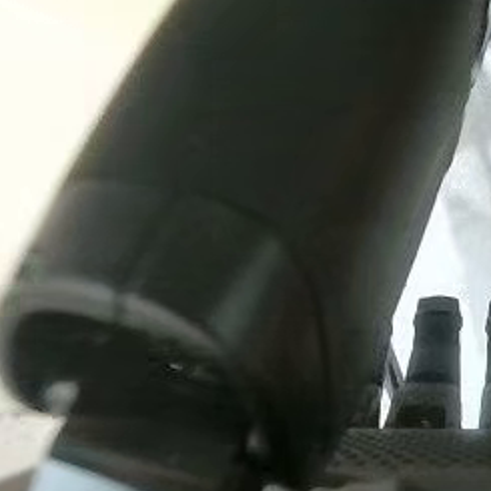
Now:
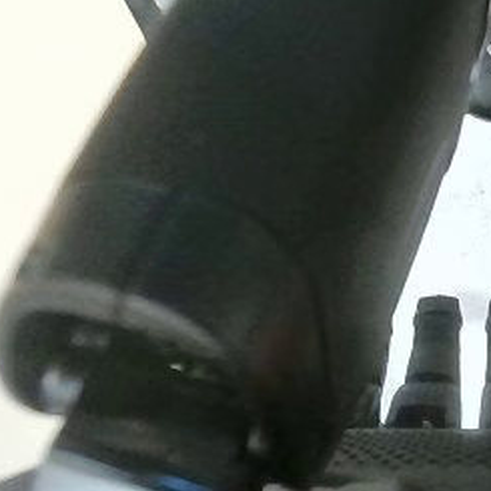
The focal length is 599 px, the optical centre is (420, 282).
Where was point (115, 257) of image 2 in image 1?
on the gripper
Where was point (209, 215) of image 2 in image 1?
on the gripper
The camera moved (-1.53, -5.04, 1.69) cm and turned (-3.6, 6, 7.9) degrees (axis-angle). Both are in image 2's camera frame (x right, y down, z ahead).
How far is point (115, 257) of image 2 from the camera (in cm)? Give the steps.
In image 1: it moves with the camera, so can't triangulate
Depth by eye ≈ 4.8 cm
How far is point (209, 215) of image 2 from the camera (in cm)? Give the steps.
In image 1: it moves with the camera, so can't triangulate
Depth by eye ≈ 5.0 cm
